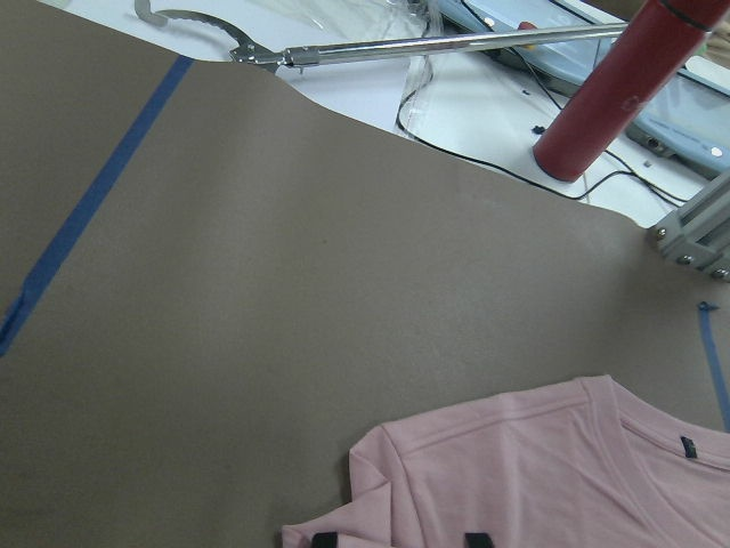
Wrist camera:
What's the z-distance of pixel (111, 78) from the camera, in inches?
12.8
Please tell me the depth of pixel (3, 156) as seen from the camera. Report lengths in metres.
0.271
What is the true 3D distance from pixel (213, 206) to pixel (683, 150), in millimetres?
655
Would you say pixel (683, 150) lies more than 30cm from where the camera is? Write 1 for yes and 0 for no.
1
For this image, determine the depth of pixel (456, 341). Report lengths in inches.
11.8
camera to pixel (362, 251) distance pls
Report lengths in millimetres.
314
